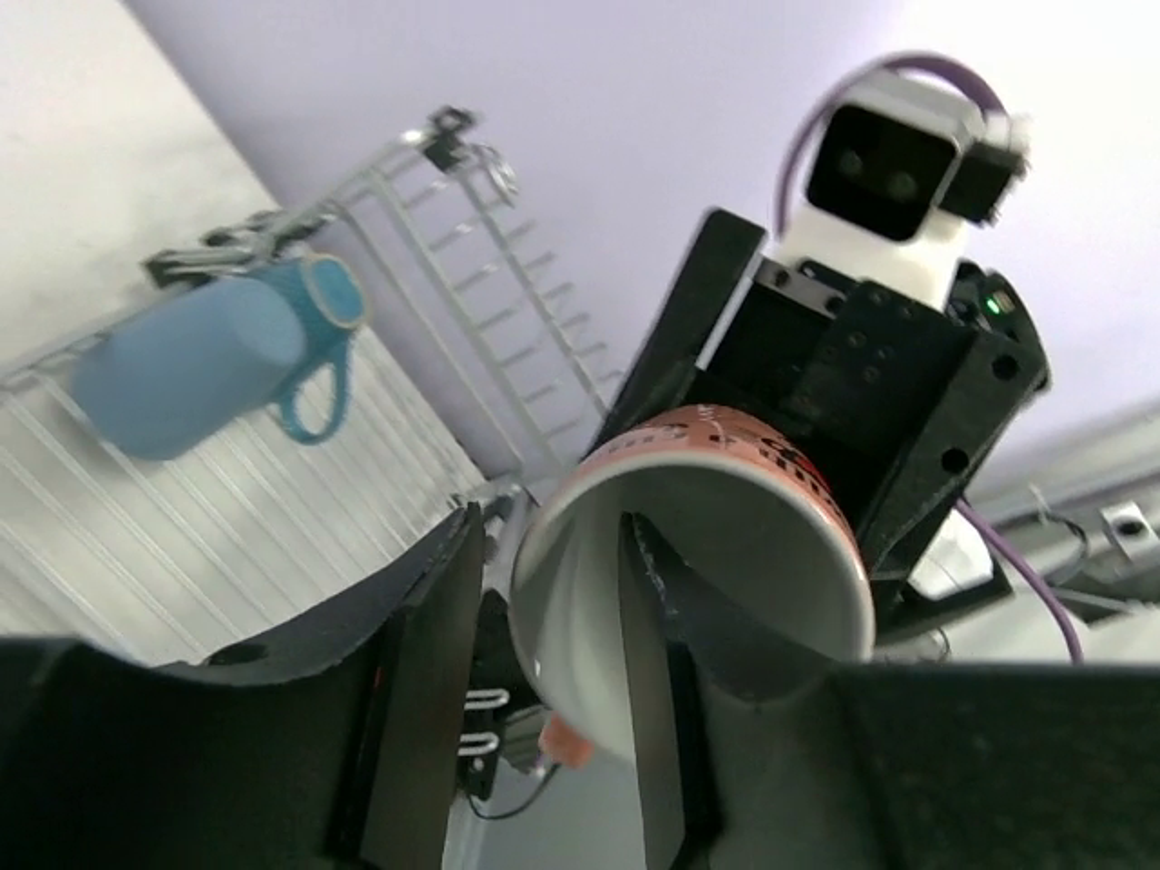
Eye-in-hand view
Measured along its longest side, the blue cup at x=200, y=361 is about 12.0cm.
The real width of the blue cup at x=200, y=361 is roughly 7.0cm.
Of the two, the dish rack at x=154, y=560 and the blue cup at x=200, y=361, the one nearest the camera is the blue cup.
